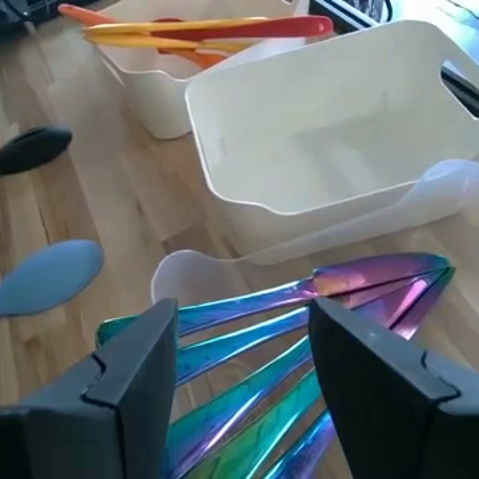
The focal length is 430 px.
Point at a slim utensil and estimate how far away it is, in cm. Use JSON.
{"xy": [312, 25], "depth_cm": 36.1}
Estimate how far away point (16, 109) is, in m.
0.51
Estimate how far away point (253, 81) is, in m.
0.34
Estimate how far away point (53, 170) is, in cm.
42.6
